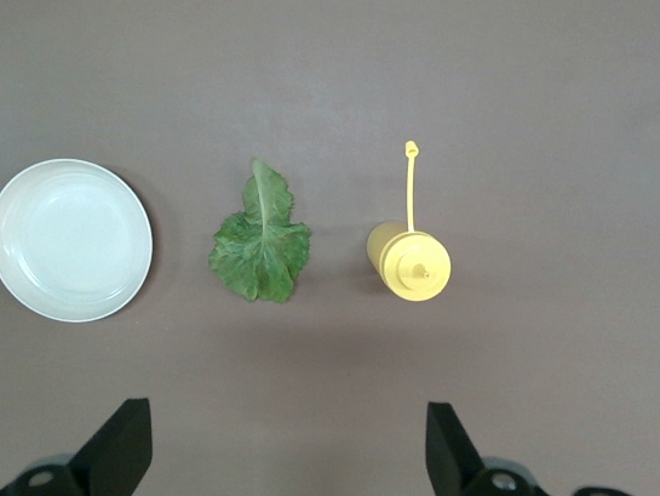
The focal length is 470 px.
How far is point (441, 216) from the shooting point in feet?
1.916

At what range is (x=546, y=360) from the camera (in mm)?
610

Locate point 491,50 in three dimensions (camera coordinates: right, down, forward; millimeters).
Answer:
(193, -237, 559)

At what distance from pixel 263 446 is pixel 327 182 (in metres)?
0.356

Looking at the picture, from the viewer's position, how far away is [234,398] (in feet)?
2.002

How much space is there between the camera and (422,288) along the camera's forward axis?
425mm

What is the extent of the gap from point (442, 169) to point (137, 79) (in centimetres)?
38.6

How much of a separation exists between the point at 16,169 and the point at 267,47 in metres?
0.343

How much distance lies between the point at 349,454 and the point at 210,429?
0.187 meters

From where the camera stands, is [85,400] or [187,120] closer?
[187,120]

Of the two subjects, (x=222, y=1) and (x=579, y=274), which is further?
(x=579, y=274)

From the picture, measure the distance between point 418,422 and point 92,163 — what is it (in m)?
0.530

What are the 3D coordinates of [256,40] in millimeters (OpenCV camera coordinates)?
(-88, -247, 554)

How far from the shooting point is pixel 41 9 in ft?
1.787

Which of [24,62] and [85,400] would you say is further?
[85,400]

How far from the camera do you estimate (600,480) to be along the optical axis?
24.91 inches

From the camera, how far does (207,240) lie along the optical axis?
0.584 metres

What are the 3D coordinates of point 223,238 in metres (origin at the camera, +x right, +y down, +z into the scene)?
(-0.131, -0.012, 0.572)

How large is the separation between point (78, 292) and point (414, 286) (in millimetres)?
425

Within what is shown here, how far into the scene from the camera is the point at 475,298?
1.962 ft

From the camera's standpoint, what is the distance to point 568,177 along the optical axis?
580mm
